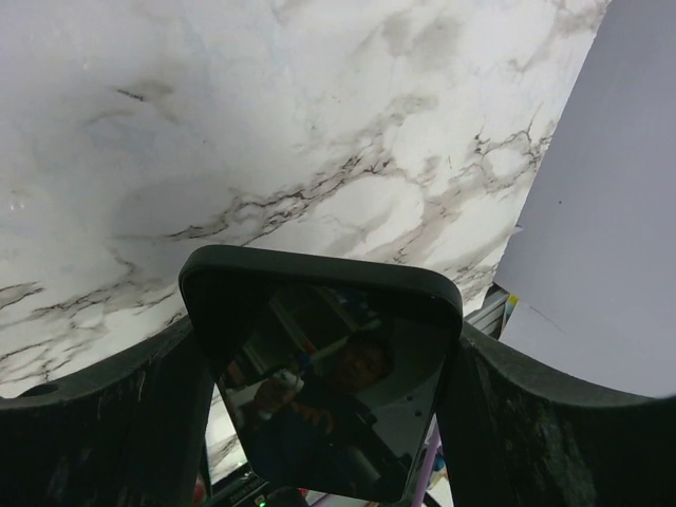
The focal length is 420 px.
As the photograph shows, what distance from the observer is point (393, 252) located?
240 mm

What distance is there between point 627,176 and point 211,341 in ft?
0.99

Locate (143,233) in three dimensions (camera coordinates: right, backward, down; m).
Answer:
(-0.065, -0.135, -0.007)

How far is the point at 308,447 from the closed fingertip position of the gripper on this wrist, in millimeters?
50

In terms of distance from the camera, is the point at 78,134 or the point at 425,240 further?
the point at 425,240

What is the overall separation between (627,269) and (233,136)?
0.32 metres

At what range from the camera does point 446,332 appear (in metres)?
0.10

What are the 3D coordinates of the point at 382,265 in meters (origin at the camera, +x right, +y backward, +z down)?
(0.010, -0.099, 0.002)

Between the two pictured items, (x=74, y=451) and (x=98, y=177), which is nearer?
(x=74, y=451)

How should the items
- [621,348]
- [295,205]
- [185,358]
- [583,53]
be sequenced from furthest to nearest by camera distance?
[621,348], [583,53], [295,205], [185,358]

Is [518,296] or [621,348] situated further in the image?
[518,296]

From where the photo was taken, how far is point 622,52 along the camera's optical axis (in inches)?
10.08

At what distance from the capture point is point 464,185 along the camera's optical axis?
0.802ft

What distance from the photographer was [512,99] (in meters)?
0.22

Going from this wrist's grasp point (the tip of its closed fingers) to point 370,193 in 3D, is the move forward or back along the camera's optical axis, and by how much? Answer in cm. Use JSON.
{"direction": "forward", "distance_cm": 4.6}

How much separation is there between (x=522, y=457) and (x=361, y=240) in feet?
0.50

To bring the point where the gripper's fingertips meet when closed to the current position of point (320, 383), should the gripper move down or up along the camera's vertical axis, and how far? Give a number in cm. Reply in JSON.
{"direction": "down", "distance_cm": 1.8}

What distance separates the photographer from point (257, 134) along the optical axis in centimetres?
13.9

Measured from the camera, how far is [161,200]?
0.13 m

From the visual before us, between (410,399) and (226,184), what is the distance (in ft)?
0.30

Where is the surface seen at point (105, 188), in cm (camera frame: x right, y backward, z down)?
(-6.8, -11.9, -1.9)

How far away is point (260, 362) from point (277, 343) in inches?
0.44

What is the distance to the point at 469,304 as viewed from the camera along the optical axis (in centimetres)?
37.7

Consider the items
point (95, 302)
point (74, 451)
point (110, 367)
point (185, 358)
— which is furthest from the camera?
point (95, 302)

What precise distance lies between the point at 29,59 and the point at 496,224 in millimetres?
287

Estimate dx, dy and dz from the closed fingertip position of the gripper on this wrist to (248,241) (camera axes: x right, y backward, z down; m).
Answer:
(-0.031, -0.017, -0.025)

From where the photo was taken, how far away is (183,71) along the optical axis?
113 millimetres
